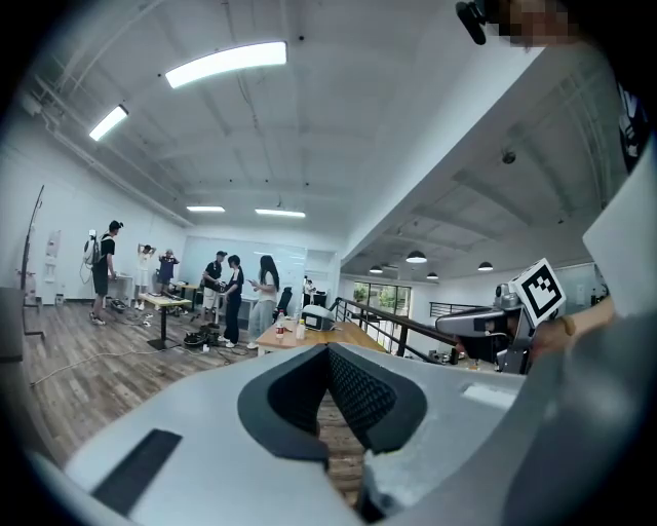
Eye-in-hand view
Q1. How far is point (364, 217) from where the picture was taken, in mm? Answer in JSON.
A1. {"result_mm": 2815}

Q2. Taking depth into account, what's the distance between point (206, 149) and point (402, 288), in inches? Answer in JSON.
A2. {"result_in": 363.9}

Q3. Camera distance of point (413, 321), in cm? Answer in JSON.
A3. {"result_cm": 118.1}

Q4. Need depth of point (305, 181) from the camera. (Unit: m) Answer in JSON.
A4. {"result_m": 3.695}

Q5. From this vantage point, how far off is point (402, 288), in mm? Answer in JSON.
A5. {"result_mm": 7649}

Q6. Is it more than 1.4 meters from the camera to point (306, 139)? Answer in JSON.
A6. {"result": true}

